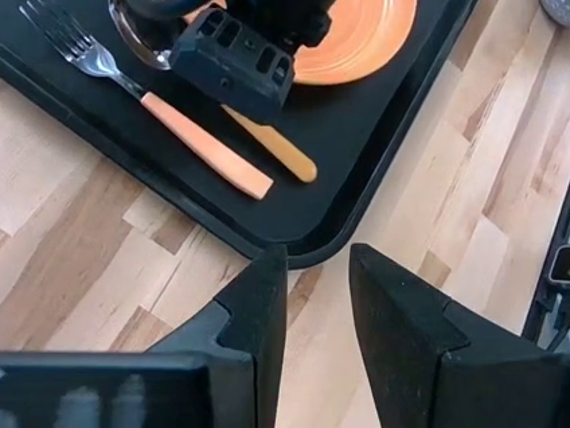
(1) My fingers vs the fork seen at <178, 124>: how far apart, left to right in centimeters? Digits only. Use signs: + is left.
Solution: 9
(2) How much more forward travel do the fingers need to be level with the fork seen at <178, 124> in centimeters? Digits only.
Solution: 21
